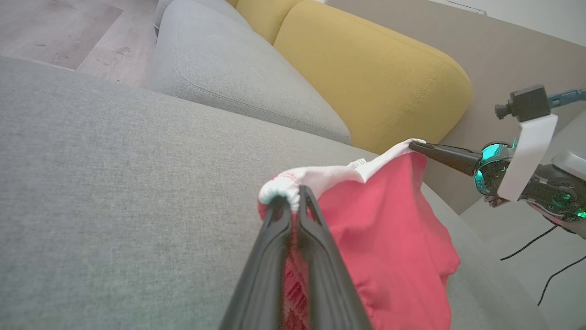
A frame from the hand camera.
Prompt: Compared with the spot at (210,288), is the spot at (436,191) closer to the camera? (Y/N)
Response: N

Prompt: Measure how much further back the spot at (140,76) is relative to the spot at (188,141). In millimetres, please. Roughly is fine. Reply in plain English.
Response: About 789 mm further away.

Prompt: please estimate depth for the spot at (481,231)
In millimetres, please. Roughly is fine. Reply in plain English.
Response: It's roughly 872 mm from the lens.

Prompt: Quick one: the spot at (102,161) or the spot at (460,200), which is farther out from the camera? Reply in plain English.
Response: Probably the spot at (460,200).

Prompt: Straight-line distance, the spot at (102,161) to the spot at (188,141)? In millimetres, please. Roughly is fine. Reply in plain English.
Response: It comes to 75 mm.

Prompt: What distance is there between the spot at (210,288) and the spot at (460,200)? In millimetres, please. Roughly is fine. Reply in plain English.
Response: I'd say 981 mm.

